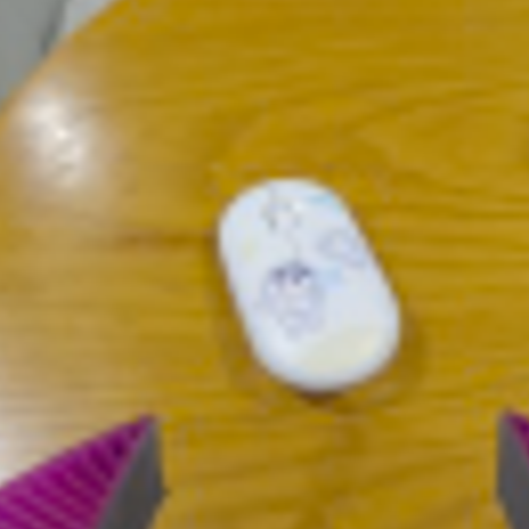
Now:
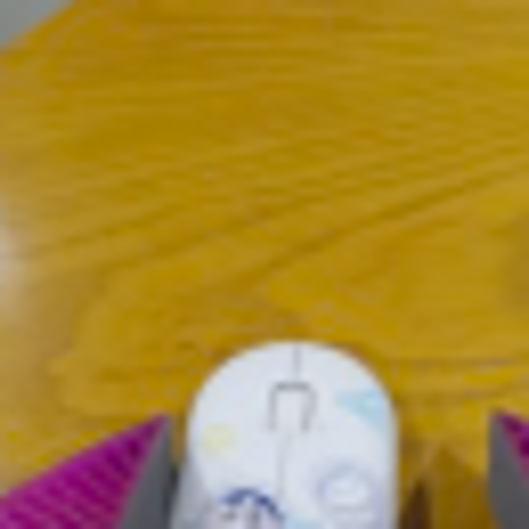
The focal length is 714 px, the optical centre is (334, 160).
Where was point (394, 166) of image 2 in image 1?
[459, 68]
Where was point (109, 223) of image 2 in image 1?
[257, 83]
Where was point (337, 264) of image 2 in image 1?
[410, 124]
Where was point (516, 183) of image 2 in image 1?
out of view
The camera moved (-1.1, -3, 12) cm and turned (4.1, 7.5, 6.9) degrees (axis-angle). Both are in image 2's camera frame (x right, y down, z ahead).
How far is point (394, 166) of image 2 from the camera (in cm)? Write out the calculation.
Same point in image 1: (459, 68)
Lens distortion: small
Corrected for the turn = (459, 68) rotated by (-4.1, -7.5, -6.9) degrees = (355, 112)
Shift in y = 112 - 166 = -54 px
Pixels from centre = 112 - 160 = -48 px
Depth = (focal length · move down - pixels from centre · move ahead) / shift = (714 · (-3) - (-48) · 12) / (-54) = (-2142 - (-576)) / (-54) = -1566 / (-54) = 29.0 cm
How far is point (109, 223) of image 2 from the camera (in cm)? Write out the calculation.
Same point in image 1: (257, 83)
Lens distortion: too large to triangulate
Estimated depth ≈ 25.8 cm
